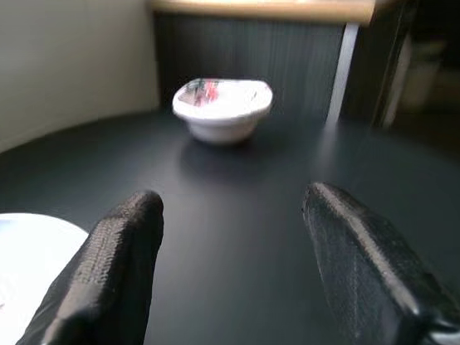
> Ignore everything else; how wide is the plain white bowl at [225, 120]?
13.5 centimetres
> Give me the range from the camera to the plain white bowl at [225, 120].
44.8 centimetres
